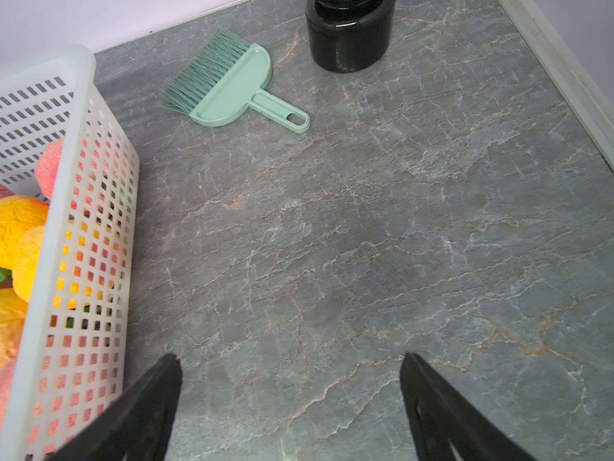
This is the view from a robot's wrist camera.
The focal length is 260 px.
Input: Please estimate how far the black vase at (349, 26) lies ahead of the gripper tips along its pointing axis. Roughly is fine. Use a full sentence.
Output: The gripper's remaining advance to be level with the black vase at (349, 26) is 24 cm.
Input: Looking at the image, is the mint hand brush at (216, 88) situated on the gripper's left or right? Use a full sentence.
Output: From the hand's current position, the mint hand brush at (216, 88) is to the left.
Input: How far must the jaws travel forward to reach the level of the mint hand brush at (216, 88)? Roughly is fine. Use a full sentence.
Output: Ignoring sideways offset, the mint hand brush at (216, 88) is ahead of the fingertips along the gripper's pointing direction by 28 cm.
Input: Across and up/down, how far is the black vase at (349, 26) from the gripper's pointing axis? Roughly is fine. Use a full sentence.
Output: Move the gripper 6 cm to the right and 14 cm up.
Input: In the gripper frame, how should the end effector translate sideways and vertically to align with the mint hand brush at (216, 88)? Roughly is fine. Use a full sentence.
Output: It's 9 cm to the left and 8 cm up in the gripper's frame.
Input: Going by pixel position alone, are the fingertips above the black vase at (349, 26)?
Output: No.
